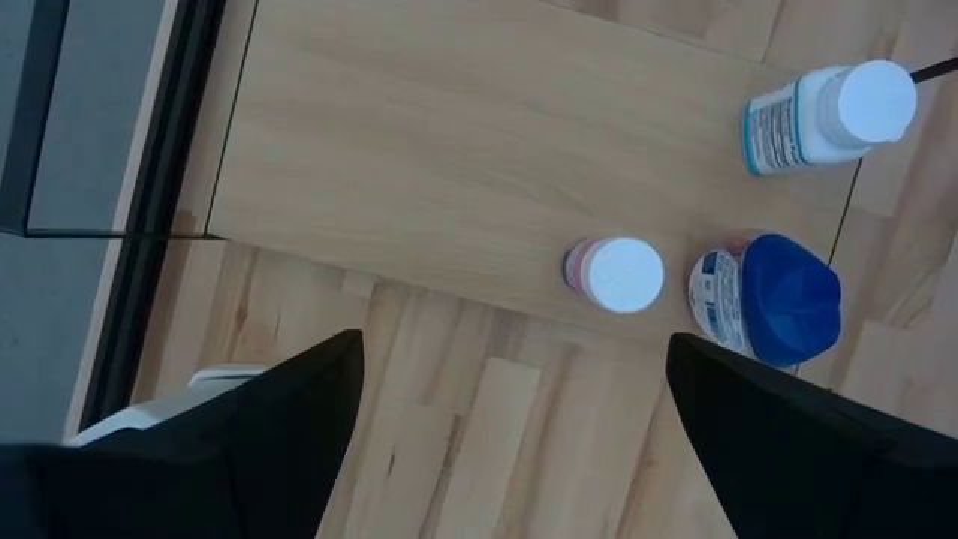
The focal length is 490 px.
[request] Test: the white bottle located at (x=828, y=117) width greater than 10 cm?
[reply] No
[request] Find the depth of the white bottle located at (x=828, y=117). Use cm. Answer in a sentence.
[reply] Seen from the camera, the white bottle located at (x=828, y=117) lies at a depth of 23.9 cm.
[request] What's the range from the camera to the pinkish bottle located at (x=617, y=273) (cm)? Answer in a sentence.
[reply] Seen from the camera, the pinkish bottle located at (x=617, y=273) lies at a depth of 23.9 cm.
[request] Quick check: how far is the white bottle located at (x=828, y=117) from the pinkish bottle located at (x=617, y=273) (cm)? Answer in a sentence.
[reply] The direct distance between the white bottle located at (x=828, y=117) and the pinkish bottle located at (x=617, y=273) works out to 13.1 cm.
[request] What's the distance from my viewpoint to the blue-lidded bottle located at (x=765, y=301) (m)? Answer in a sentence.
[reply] The camera sees the blue-lidded bottle located at (x=765, y=301) at a depth of 0.235 m.
